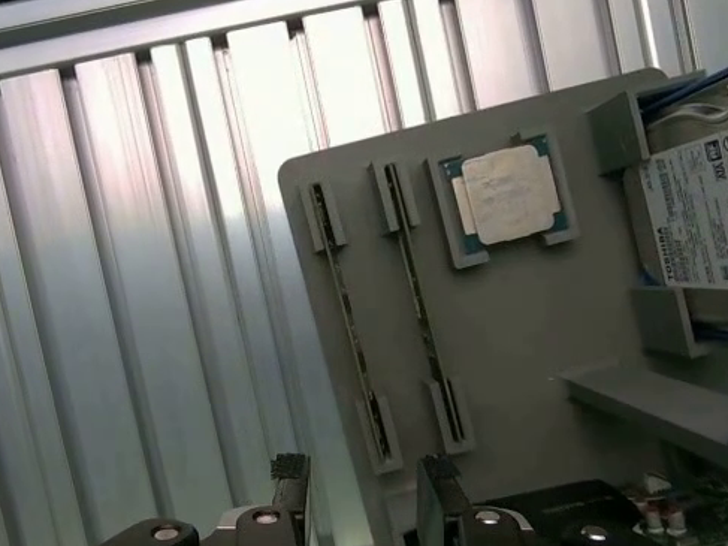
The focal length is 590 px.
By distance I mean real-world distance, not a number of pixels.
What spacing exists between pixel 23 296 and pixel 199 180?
0.110 metres

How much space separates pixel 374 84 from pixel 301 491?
9.28 inches

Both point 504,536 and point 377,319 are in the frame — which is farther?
point 377,319

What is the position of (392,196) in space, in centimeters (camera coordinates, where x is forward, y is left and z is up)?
(28.3, -1.3, 3.6)

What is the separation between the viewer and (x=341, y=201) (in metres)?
0.298

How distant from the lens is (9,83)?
29.4 centimetres

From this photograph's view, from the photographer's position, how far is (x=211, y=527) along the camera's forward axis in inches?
11.77

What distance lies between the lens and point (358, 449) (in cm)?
29.9

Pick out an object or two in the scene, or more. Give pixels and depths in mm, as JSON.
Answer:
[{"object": "ram", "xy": [356, 337], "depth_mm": 295}, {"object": "tray", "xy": [525, 343], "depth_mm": 305}]

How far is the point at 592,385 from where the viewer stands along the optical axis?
28.6 centimetres

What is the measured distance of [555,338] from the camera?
1.005 feet

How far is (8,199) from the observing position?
0.294 m

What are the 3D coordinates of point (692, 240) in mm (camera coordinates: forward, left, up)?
(260, -141, 14)

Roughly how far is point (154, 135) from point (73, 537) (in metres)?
0.215

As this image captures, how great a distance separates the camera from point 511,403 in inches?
11.96

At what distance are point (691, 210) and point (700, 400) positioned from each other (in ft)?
0.265

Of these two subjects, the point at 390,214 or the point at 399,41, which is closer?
the point at 390,214

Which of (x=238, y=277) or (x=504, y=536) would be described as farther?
(x=238, y=277)
